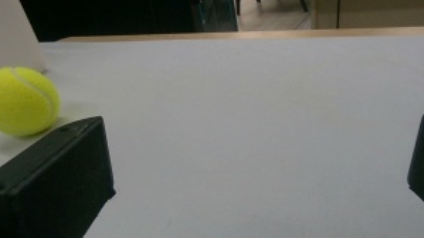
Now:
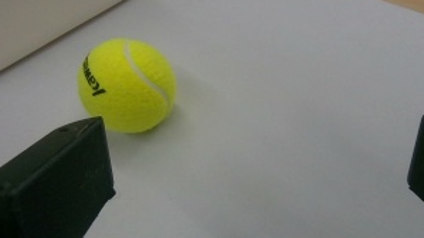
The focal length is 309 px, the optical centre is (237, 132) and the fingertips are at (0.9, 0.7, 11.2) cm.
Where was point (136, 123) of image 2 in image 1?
[24, 117]
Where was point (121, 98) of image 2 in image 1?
[9, 95]
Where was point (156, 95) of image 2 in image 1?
[40, 96]
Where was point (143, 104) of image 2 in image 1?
[27, 100]
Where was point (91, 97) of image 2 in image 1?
out of view
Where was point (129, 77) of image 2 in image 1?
[16, 82]
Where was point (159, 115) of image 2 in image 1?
[44, 115]
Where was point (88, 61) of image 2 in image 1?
out of view
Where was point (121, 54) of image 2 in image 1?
[10, 73]
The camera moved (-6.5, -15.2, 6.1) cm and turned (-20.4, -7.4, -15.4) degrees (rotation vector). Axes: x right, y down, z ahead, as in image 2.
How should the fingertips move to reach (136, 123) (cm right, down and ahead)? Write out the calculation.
Same point in image 1: (24, 117)
Lens distortion: small
Without the rotation = (24, 117) rotated by (20.4, 7.4, 15.4) degrees = (85, -49)
Disparity in y = -49 - 123 = -172 px
Pixels from centre = -49 - 132 = -181 px
Depth = (focal length * move down - pixels from centre * move ahead) / disparity = (309 * (-15.2) - (-181) * 6.1) / (-172) = (-4696.8 - (-1104.1)) / (-172) = -3592.7 / (-172) = 20.9 cm
Right of the camera = (x - centre x) * depth / focal length = (136 - 237) * 20.9 / 309 = -6.8 cm
Down from the camera = (y - centre y) * depth / focal length = (123 - 132) * 20.9 / 309 = -0.6 cm
Offset = (right, down, depth) - fingertips = (-6.8, -0.6, 20.9) - (0.9, 0.7, 11.2) = (-7.7, -1.3, 9.7) cm
Between the fingers? no
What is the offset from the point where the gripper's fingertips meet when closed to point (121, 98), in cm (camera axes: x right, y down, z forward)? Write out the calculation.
Same point in image 1: (9, 95)
Lens distortion: small
Without the rotation = (9, 95) rotated by (20.4, 7.4, 15.4) degrees = (71, -78)
Disparity in y = -78 - 98 = -176 px
Pixels from centre = -78 - 132 = -210 px
Depth = (focal length * move down - pixels from centre * move ahead) / disparity = (309 * (-15.2) - (-210) * 6.1) / (-176) = (-4696.8 - (-1281)) / (-176) = -3415.8 / (-176) = 19.4 cm
Right of the camera = (x - centre x) * depth / focal length = (121 - 237) * 19.4 / 309 = -7.3 cm
Down from the camera = (y - centre y) * depth / focal length = (98 - 132) * 19.4 / 309 = -2.1 cm
Offset = (right, down, depth) - fingertips = (-7.3, -2.1, 19.4) - (0.9, 0.7, 11.2) = (-8.2, -2.8, 8.2) cm
Between the fingers? no
